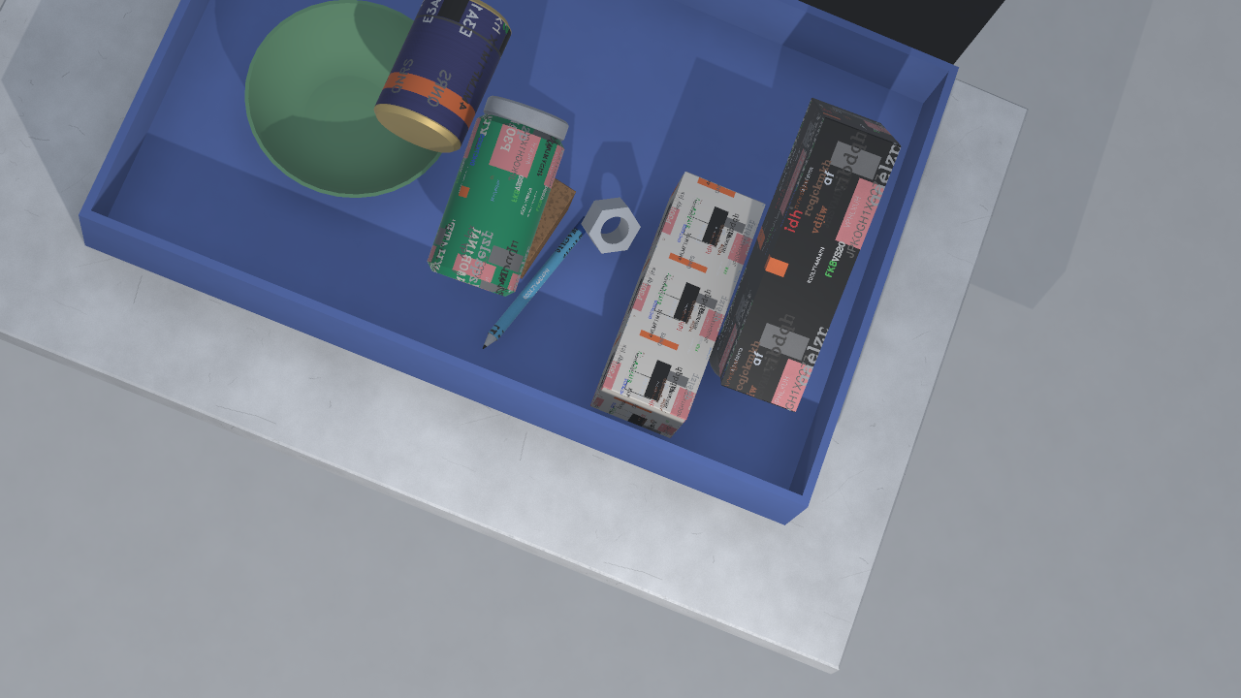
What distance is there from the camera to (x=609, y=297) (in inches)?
70.54

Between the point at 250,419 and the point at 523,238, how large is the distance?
0.26m

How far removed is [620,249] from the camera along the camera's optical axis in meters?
1.79

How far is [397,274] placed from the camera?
1.77 meters

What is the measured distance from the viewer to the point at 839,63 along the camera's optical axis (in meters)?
1.87

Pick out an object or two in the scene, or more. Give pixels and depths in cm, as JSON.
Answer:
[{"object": "jar", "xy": [498, 196], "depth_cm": 166.7}, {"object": "pen", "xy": [535, 284], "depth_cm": 177.4}]

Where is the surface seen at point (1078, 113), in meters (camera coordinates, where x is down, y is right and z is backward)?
(-0.314, 0.611, -2.927)

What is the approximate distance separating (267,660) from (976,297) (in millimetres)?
1010

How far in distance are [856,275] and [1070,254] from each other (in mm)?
1111

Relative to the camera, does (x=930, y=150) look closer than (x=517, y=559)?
Yes

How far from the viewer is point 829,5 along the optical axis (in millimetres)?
2461

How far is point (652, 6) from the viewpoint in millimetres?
1867

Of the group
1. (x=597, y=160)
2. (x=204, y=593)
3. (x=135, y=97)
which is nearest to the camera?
(x=135, y=97)

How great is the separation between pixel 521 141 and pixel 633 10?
250 millimetres

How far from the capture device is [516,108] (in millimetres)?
1670

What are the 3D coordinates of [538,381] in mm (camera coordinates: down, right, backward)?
(26, -66, -1763)

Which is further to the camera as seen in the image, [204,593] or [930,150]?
[204,593]

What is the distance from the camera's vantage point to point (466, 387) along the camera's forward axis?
1723 millimetres
